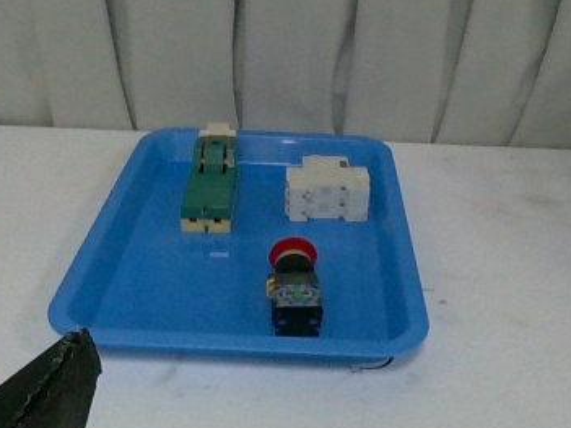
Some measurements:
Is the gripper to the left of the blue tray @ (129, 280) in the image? no
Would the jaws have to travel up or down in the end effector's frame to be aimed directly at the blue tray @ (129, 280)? down
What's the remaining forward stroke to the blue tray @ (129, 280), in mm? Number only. 344
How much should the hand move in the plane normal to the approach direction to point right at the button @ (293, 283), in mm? left 6, down 219
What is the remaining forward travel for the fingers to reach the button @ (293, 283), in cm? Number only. 30.2
